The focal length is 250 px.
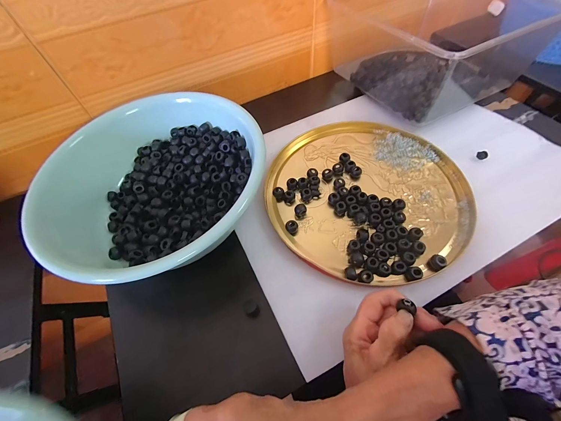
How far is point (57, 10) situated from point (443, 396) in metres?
0.584

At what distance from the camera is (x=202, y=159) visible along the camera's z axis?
0.397 metres

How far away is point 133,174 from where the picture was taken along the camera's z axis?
410mm

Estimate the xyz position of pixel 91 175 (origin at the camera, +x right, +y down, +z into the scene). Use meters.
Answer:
(-0.281, -0.053, 0.379)

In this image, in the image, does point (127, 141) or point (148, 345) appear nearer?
point (148, 345)

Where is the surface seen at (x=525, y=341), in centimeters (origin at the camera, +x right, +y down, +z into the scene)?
(17.4, 9.3, 18.0)

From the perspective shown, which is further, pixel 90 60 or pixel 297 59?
pixel 297 59

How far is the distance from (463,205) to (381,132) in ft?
0.599

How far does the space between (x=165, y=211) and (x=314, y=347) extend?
0.852 ft

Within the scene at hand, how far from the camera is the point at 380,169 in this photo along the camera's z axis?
16.20 inches

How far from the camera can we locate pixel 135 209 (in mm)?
365

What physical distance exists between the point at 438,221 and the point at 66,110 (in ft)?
1.991

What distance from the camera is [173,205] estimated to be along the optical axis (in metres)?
0.367

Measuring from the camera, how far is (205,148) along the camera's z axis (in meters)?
0.402

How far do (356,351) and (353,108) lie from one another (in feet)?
1.438

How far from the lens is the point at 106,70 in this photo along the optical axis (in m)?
0.408

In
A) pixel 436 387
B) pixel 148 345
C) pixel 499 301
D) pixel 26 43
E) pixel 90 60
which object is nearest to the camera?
pixel 436 387

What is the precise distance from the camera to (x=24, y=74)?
365 mm

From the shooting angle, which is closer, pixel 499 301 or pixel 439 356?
pixel 439 356

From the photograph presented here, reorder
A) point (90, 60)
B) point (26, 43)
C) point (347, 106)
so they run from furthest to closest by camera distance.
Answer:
point (347, 106), point (90, 60), point (26, 43)

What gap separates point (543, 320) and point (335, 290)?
0.175 m

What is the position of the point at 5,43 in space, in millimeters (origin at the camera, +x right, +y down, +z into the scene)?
(-359, -218, 331)

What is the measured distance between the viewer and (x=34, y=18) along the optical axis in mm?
328
